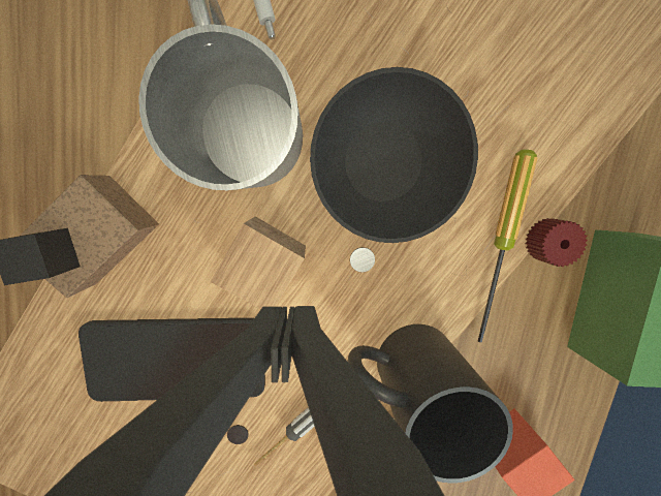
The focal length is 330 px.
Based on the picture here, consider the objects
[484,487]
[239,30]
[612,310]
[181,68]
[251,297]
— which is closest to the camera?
[239,30]

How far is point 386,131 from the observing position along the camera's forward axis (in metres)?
0.247

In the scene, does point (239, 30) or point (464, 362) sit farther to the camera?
point (464, 362)

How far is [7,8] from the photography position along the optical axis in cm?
22.2

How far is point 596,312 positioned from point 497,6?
0.813 feet

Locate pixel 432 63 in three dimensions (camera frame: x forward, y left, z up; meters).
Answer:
(0.243, -0.075, 0.136)

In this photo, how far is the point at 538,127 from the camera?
25.6 centimetres

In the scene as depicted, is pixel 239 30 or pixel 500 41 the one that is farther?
pixel 500 41

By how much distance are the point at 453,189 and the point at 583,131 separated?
12.4 cm

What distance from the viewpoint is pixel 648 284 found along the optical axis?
9.05 inches

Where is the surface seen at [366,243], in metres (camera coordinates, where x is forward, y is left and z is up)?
(0.267, -0.029, 0.004)

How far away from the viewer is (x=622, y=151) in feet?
0.865

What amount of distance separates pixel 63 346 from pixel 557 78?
44.3 cm

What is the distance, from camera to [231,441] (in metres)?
0.294

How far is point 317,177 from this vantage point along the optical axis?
0.716ft

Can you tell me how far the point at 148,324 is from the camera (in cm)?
26.2

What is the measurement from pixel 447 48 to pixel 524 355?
264 millimetres

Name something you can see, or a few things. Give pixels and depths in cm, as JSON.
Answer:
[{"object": "phone", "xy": [151, 353], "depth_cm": 26.7}, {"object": "bowl", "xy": [394, 155], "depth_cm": 25.0}, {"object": "box", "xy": [94, 228], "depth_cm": 22.1}, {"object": "coin", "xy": [362, 259], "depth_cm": 26.7}, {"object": "block", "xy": [259, 264], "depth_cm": 21.9}, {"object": "mug", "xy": [220, 105], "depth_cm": 23.7}]
